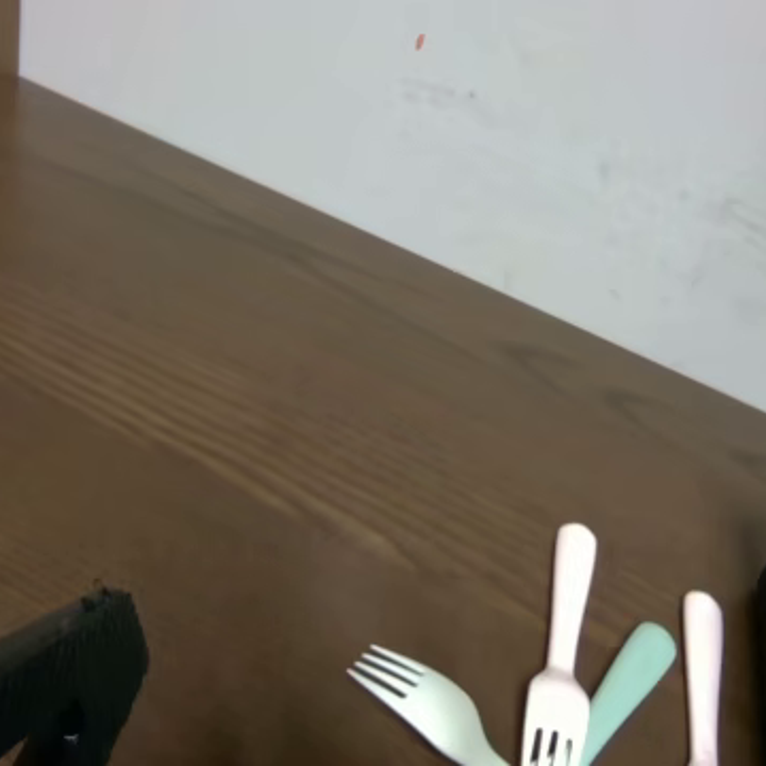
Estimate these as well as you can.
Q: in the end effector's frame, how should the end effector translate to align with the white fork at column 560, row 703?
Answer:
right 1.8 inches; down 7.3 inches
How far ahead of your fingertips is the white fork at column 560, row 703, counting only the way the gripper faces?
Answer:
5.4 inches
